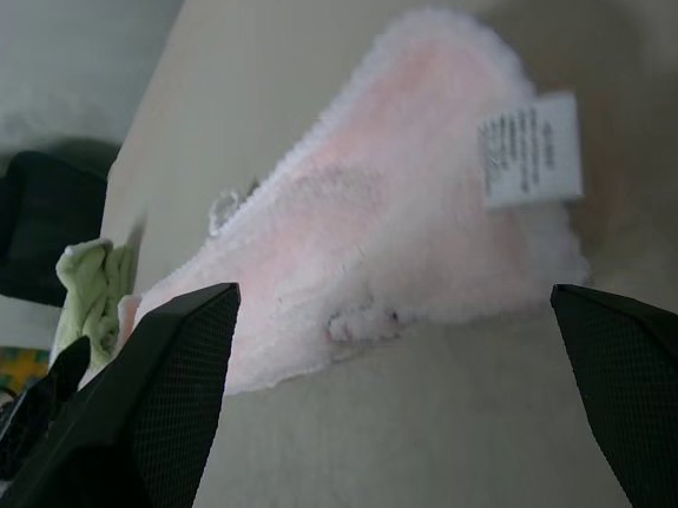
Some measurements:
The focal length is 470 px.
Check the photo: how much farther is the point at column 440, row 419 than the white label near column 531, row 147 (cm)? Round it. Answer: 4 cm
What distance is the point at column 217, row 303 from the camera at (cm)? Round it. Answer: 9 cm
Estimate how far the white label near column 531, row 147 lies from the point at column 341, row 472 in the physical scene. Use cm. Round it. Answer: 14 cm
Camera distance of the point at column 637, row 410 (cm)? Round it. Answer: 7 cm
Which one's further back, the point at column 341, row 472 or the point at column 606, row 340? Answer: the point at column 341, row 472
